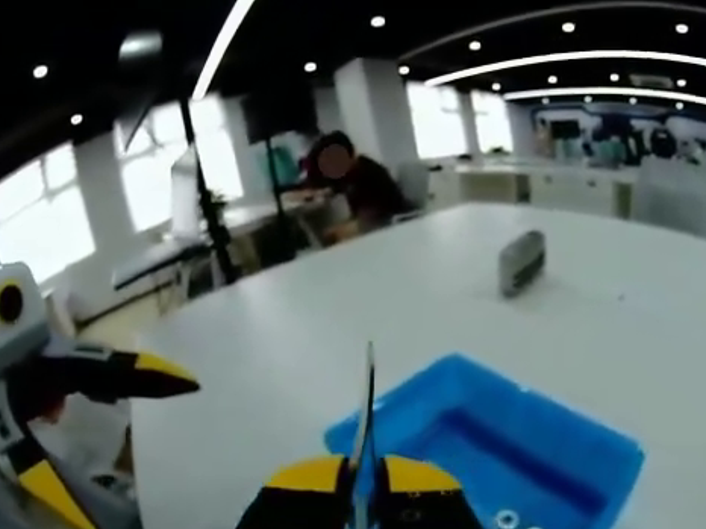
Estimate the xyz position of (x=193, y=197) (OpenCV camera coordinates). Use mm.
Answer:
(-389, -171, 706)

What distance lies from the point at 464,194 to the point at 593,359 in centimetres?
314.7

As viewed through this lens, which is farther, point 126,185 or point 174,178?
point 126,185

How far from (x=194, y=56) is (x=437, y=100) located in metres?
3.86

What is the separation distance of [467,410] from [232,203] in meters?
4.20

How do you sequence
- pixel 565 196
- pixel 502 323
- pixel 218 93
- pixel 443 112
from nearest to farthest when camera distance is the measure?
pixel 502 323, pixel 565 196, pixel 218 93, pixel 443 112

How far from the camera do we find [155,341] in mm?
493

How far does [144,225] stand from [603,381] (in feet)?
14.05

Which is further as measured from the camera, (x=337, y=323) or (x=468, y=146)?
(x=468, y=146)

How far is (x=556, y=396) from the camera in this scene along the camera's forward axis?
224 mm

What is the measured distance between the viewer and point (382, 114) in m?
3.64

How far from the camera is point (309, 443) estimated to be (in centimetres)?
23.8

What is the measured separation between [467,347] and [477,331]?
0.04m

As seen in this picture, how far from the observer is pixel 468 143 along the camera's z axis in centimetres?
532.0

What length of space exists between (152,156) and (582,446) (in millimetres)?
4386

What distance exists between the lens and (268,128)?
5.509ft

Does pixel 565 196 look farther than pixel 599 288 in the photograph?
Yes

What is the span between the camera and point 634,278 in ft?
1.24

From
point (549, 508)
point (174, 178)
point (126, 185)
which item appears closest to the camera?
point (549, 508)

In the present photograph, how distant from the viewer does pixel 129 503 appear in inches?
6.58

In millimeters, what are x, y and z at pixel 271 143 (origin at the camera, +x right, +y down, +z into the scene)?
(-468, -712, 1737)

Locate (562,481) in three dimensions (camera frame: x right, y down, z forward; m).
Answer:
(0.139, 0.138, 0.141)

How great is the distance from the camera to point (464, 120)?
204.62 inches
